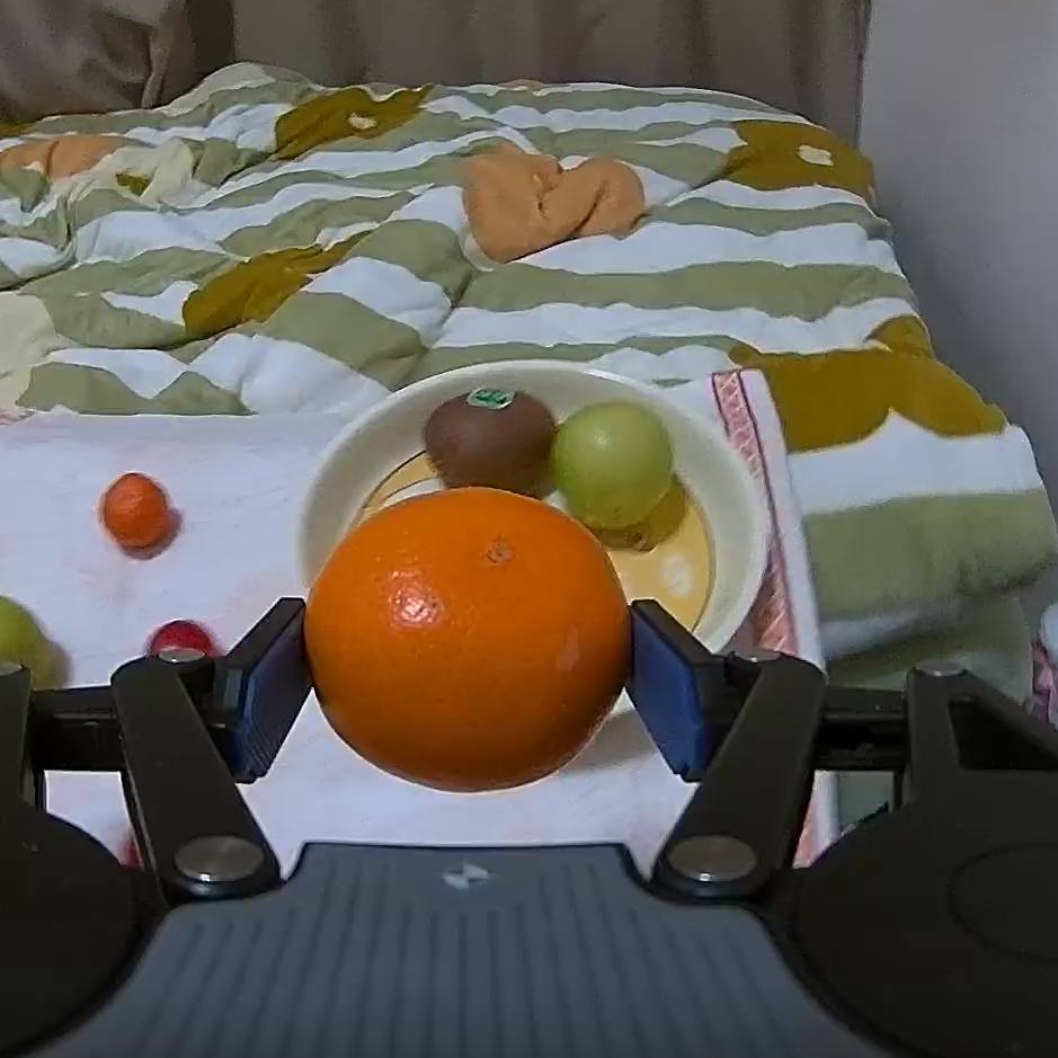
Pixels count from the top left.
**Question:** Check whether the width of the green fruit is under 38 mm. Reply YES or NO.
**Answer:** NO

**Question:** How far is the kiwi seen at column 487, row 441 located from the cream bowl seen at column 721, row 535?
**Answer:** about 112 mm

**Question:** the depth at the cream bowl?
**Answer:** about 355 mm

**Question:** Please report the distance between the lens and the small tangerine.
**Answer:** about 380 mm

